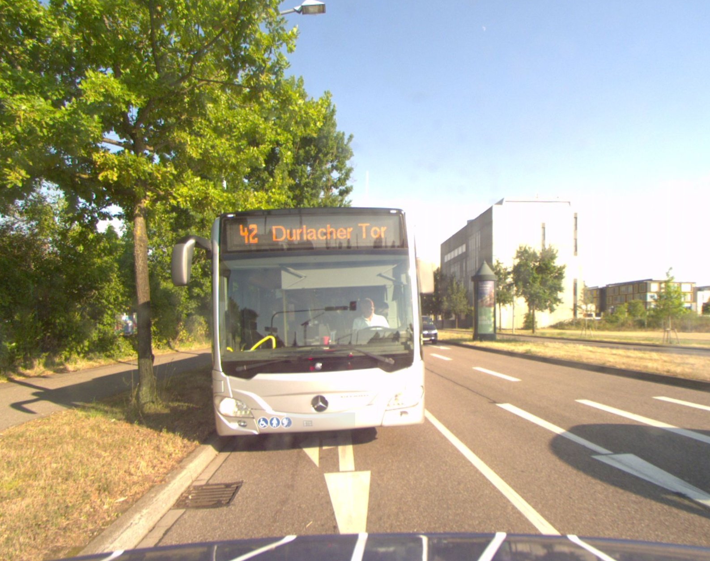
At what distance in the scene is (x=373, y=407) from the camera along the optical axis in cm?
440

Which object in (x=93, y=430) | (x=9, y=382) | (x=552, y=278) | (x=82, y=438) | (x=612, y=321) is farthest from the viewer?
(x=612, y=321)

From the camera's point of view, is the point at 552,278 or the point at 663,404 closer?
the point at 663,404

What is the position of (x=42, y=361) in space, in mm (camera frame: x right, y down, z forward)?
(-8457, 2216, 11073)

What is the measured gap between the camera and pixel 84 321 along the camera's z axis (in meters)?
14.7

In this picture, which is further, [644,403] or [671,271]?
[671,271]

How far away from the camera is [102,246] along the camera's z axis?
8072 millimetres

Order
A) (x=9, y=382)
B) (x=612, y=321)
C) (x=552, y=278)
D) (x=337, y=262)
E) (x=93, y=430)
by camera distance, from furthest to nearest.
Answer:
(x=612, y=321) → (x=552, y=278) → (x=9, y=382) → (x=93, y=430) → (x=337, y=262)

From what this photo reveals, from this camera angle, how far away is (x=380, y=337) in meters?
5.61

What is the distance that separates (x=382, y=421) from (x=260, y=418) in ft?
4.86

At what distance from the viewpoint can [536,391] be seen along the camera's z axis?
9058 millimetres

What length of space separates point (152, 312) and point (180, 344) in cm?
349

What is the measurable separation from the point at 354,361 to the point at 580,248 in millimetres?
85920

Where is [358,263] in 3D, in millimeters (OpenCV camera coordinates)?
(48, -184, 4752)

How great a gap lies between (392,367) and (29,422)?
6078 millimetres

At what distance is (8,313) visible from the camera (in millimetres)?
10457

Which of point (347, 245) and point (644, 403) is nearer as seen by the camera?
point (347, 245)

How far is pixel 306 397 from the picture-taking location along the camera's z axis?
4360 mm

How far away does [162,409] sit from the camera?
6.32 metres

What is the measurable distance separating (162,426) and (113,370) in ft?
27.3

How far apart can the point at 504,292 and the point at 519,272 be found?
757 centimetres

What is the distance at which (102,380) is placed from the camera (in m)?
10.9

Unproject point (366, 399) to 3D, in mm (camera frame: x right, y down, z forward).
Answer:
(143, 1338, 4438)
